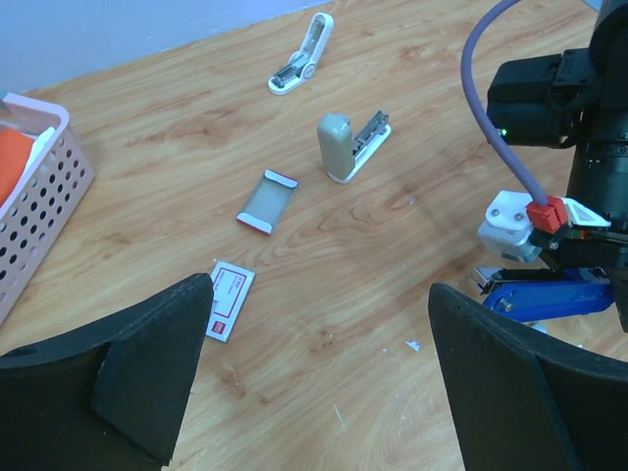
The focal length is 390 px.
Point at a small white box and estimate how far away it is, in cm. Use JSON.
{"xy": [228, 301], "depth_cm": 34.7}
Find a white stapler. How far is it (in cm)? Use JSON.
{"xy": [299, 59], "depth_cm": 49.0}
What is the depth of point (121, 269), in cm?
36.6
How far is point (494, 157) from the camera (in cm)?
47.2
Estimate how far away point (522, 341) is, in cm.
8.7
